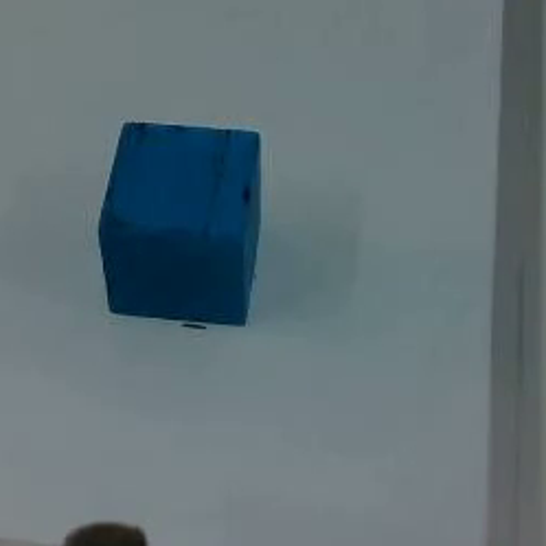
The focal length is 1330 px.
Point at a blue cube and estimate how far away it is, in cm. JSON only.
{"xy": [178, 220], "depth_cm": 43.6}
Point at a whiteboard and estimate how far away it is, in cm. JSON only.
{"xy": [38, 3], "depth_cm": 59.2}
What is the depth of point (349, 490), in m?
0.427
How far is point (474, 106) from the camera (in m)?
0.540
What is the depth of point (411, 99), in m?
0.544
